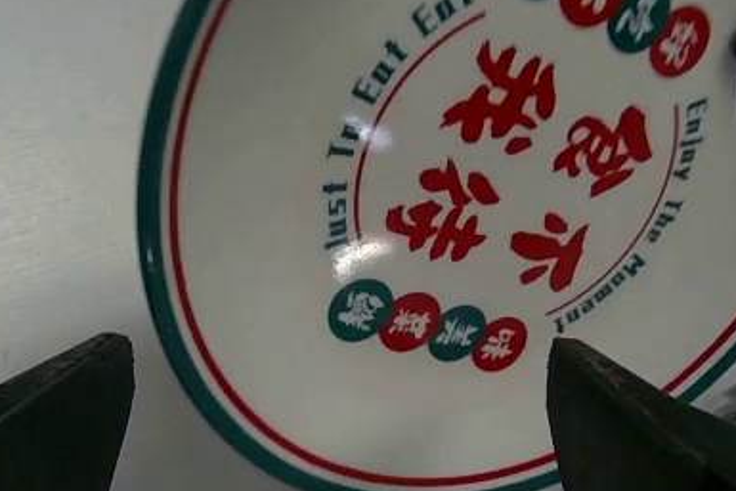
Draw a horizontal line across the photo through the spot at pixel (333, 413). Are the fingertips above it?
Yes.
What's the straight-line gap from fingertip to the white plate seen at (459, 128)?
The gap is 6.9 cm.
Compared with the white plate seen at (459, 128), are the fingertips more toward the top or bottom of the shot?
The fingertips are closer to the bottom edge than the white plate seen at (459, 128).
